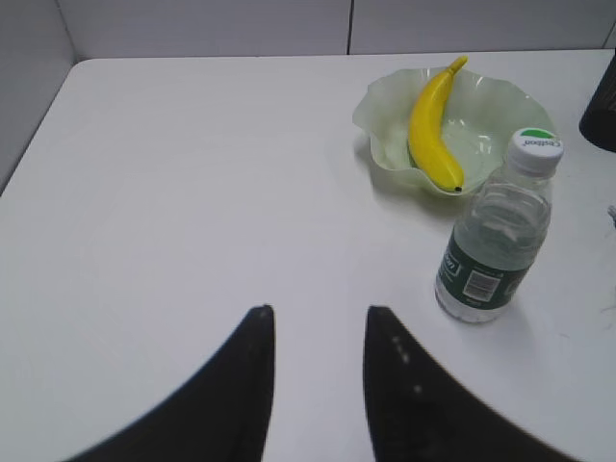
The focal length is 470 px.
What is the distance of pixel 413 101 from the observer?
57.6cm

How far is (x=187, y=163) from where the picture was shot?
539mm

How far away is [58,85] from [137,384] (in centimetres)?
45.9

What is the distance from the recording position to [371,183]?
0.518m

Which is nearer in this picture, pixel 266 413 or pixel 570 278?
pixel 266 413

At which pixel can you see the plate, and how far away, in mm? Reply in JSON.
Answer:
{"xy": [385, 107], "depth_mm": 560}

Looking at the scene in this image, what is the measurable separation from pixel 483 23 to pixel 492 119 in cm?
20.9

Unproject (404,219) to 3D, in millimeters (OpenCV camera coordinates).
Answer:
(98, 7, 481)

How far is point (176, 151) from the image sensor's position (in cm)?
55.4

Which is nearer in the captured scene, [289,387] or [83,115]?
[289,387]

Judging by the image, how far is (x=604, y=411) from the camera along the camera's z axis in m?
0.352

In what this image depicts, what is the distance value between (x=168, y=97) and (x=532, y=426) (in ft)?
1.786

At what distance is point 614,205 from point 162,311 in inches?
18.22

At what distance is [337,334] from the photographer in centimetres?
39.2

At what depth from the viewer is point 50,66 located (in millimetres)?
622

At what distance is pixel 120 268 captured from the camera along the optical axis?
1.436ft

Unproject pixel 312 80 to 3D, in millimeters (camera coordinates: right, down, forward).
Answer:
(6, -186, 662)

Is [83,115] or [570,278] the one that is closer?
[570,278]
